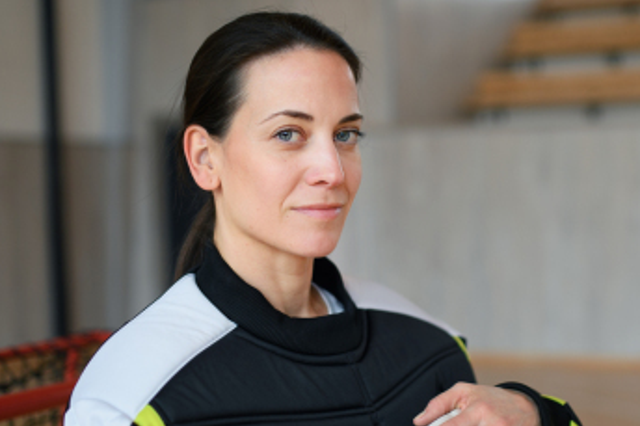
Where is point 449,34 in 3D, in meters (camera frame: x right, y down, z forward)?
(1.03, -1.42, 7.26)

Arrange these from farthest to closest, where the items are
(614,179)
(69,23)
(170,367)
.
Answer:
(69,23) > (614,179) > (170,367)

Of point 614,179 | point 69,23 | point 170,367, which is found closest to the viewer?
point 170,367

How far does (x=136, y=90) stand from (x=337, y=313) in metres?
6.52

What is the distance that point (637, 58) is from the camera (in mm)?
7449

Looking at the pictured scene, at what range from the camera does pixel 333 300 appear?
1407 mm

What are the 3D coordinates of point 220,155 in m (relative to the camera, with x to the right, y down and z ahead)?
(-0.13, -0.08, 1.25)

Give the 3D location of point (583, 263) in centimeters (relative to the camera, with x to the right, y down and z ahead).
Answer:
(177, 34, 598)

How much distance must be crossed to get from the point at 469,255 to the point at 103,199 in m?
2.99

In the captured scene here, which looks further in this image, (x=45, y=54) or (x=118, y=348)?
(x=45, y=54)

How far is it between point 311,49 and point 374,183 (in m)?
5.38

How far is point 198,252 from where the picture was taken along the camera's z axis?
1413 millimetres

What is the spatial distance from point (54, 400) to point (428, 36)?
18.1ft

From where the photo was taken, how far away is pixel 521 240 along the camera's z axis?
6151 mm

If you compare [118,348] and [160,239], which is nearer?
[118,348]

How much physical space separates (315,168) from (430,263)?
5.34m

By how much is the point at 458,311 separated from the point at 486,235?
1.89ft

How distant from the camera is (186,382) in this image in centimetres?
110

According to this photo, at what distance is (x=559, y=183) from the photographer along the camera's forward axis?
6051 millimetres

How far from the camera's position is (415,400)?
129cm

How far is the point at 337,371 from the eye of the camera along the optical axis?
4.04ft

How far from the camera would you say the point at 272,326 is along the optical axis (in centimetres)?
119

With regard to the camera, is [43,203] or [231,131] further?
[43,203]
